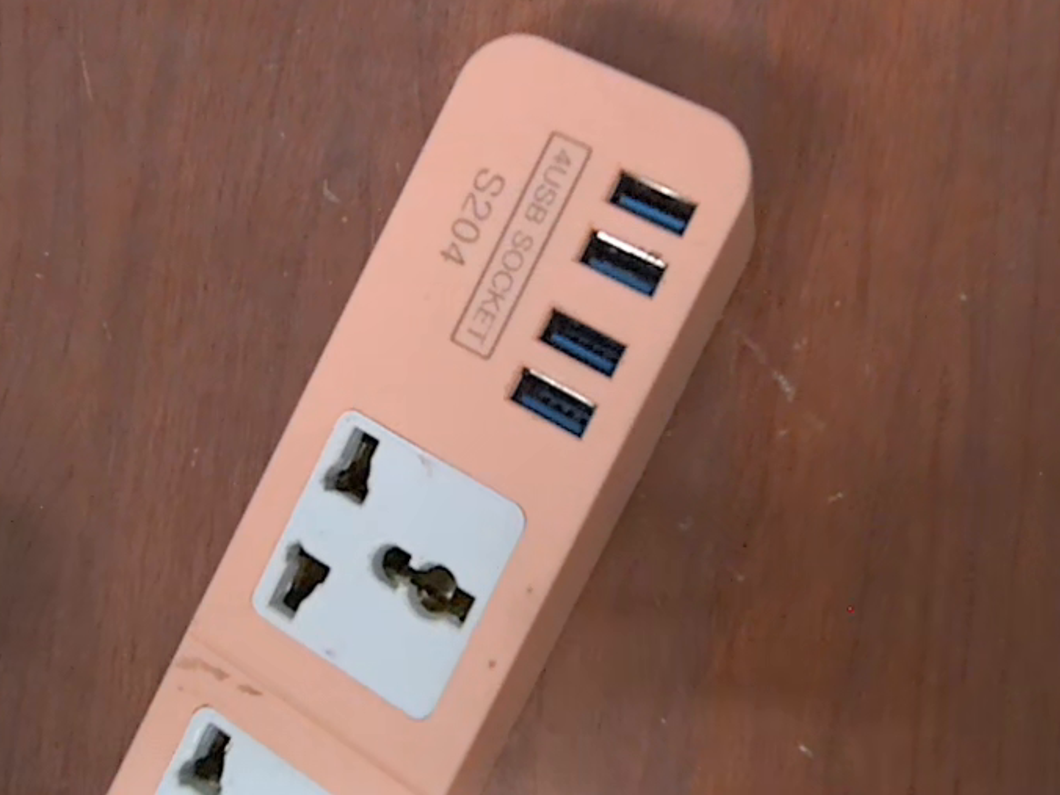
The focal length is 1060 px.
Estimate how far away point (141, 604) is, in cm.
20.7
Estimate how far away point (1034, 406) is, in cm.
17.0
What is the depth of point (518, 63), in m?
0.16
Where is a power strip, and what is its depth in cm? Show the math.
Location: (477, 422)
Edges: (250, 504), (544, 651)
Span in the image = sqrt((544 - 250)^2 + (651 - 504)^2) = 329 px
Actual span: about 5.1 cm
Distance = focal length * actual span / span in the image = 1060 * 5.1 / 329 = 16.4 cm
